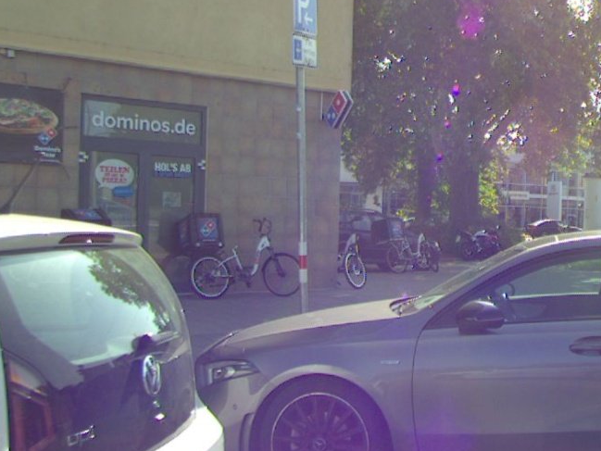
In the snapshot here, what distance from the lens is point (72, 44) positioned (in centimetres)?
1313

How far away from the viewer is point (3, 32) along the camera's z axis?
12.6m

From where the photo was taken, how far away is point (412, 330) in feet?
15.6

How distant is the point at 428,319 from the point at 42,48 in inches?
374

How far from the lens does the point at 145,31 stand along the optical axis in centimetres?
1369

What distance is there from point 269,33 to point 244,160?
6.54ft

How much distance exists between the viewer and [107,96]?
1356cm

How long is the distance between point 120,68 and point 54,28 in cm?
108

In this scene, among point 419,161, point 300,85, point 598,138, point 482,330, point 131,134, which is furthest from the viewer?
point 419,161

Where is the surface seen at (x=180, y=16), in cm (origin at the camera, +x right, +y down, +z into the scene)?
(-174, -300, 1400)

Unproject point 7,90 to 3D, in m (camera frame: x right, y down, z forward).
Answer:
(-3.82, -1.73, 12.77)

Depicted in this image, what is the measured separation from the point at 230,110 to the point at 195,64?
0.88 m

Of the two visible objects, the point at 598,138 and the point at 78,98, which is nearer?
the point at 78,98

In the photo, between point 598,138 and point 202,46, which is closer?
point 202,46

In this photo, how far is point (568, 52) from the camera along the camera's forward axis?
25498 millimetres

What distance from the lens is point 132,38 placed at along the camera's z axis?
44.7 feet

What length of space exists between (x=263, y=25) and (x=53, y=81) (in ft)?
11.4

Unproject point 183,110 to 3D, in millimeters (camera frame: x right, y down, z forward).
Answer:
(-1709, -1657, 14170)

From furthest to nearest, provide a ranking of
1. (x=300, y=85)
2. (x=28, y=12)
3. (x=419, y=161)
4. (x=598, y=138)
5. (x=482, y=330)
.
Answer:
(x=419, y=161), (x=598, y=138), (x=300, y=85), (x=28, y=12), (x=482, y=330)

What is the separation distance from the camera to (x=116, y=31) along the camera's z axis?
13.5m

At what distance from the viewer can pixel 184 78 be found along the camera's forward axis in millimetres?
14157

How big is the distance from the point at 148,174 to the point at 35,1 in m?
2.76

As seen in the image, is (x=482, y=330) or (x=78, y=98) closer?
(x=482, y=330)
